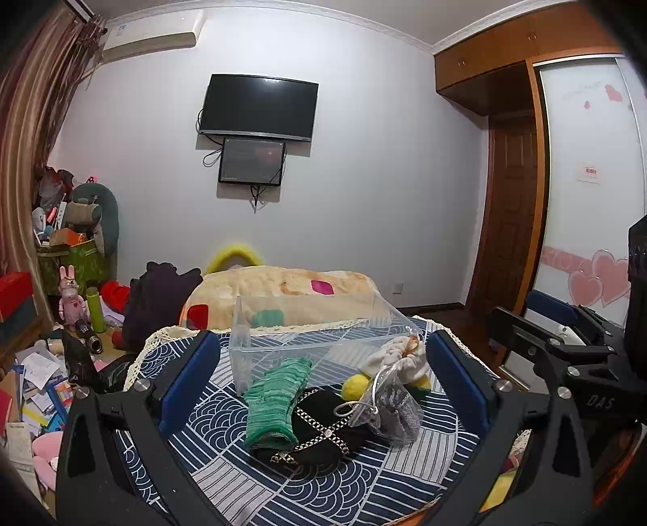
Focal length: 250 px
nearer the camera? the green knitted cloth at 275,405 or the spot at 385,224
It's the green knitted cloth at 275,405.
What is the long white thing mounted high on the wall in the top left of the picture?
It is a wall-mounted air conditioner.
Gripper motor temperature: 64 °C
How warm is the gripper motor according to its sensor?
The gripper motor temperature reads 64 °C.
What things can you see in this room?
Wall-mounted screens, air conditioner, curtain, clear plastic bin, patterned tablecloth, green cloth, black bag, mesh pouch, pink rabbit toy, wooden door, cabinets, papers
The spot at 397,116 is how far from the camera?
I'd say 1654 mm.
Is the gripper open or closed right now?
Wide open
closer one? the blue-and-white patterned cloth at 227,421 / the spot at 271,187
the blue-and-white patterned cloth at 227,421
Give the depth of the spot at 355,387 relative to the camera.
Around 269 mm.
